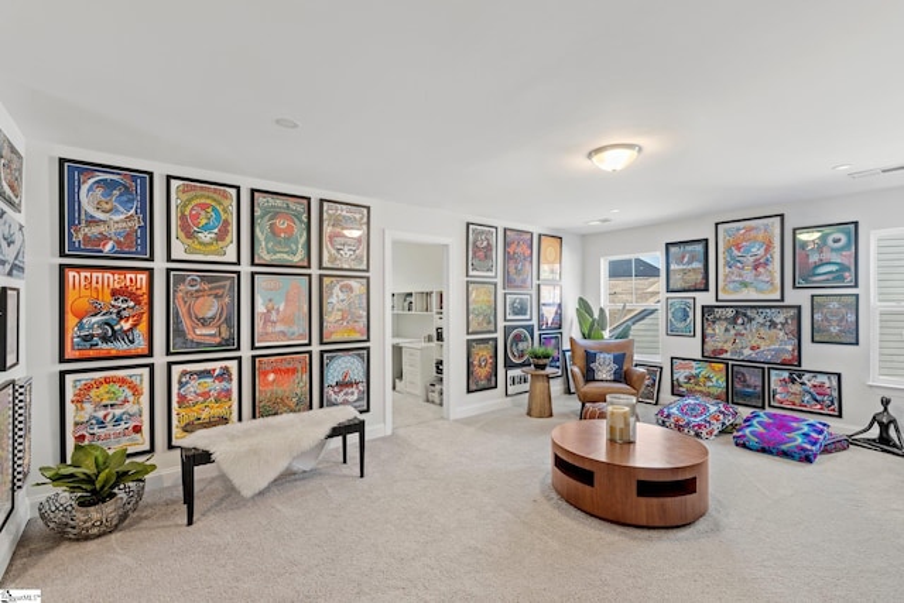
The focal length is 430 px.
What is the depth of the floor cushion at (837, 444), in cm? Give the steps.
Opposite edges: (824, 444), (849, 444)
Actual span ≈ 23.2 cm
Span in pixels = 849 − 824 = 25 px
Depth = focal length × actual span / span in pixels = 430 × 23.2 / 25 = 399.0 cm
